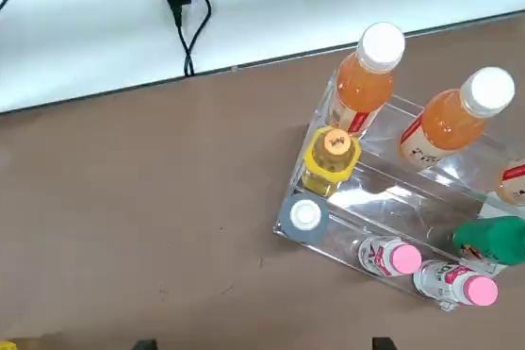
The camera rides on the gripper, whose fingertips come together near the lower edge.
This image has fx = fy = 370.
- From the jaws, how far left or right is the green bottle (inches)? No need to be exact.
- Right: 11 inches.
- gripper pushed 19 inches where it points... still short of the green bottle?
- Nope.
